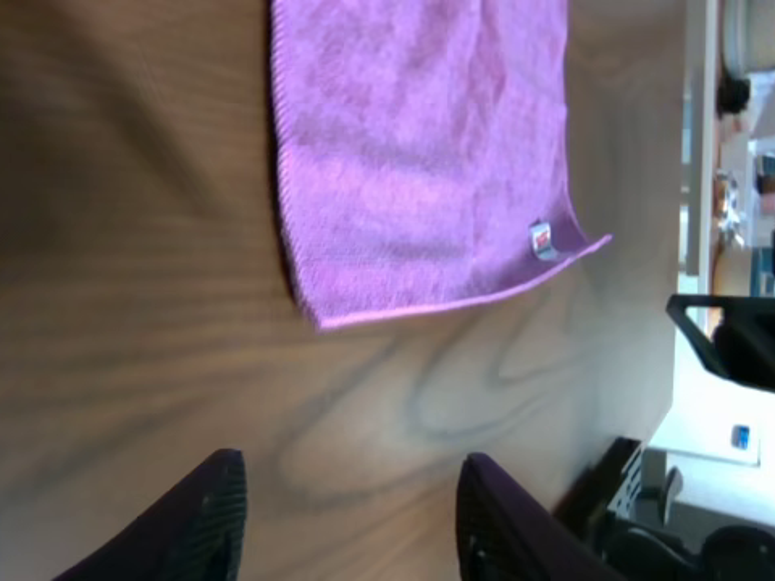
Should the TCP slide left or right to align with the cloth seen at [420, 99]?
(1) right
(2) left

(1)

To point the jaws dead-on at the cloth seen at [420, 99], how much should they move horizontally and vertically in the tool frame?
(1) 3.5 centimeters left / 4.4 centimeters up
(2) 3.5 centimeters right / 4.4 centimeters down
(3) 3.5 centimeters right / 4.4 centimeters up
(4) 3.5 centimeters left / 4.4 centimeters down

(3)

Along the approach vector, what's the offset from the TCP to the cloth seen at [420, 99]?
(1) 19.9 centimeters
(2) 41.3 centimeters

(1)

